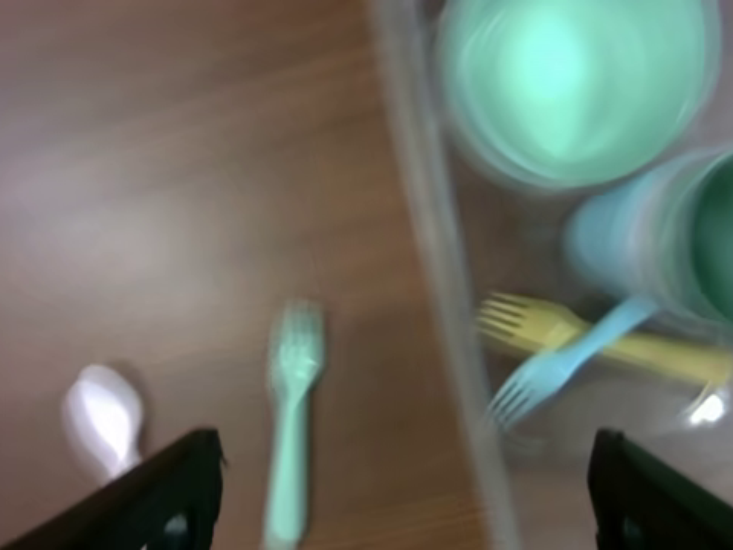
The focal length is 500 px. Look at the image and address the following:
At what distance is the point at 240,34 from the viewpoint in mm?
284

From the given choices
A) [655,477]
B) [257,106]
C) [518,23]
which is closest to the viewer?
[655,477]

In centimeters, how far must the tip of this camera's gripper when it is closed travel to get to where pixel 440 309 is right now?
20.1

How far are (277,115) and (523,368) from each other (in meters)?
0.205

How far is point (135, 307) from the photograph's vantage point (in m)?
0.305

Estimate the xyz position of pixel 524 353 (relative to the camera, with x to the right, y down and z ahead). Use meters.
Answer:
(0.095, 0.047, 0.290)

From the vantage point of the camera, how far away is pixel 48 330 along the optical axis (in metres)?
0.311

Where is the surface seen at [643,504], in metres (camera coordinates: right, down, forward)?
(0.041, 0.034, 0.070)

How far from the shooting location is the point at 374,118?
0.929ft

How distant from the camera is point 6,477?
32.3cm

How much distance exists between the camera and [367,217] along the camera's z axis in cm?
29.0

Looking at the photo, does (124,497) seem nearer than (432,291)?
Yes

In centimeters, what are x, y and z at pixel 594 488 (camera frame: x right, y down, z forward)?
(4.3, 4.0, 9.0)

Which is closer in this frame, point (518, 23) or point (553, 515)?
point (518, 23)

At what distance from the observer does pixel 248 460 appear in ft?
1.021

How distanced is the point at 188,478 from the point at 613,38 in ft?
0.868

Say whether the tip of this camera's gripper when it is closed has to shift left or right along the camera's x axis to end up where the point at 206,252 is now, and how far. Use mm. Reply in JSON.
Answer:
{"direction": "left", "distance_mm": 100}

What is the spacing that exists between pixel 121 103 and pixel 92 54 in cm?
3.1

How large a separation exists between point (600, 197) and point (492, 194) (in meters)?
0.060

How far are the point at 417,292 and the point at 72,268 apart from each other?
204mm

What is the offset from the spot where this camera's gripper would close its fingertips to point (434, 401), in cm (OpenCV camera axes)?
(3.4, 4.2, 20.4)

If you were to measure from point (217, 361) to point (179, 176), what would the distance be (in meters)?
0.111

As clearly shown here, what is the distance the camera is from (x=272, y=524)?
12.36 inches

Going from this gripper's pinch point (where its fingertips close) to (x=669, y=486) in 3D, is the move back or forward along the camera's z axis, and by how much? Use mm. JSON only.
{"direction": "back", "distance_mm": 29}

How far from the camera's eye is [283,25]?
0.281 m

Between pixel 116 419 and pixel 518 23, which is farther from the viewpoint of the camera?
pixel 116 419

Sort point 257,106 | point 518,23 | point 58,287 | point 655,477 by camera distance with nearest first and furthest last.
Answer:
point 655,477 → point 518,23 → point 257,106 → point 58,287
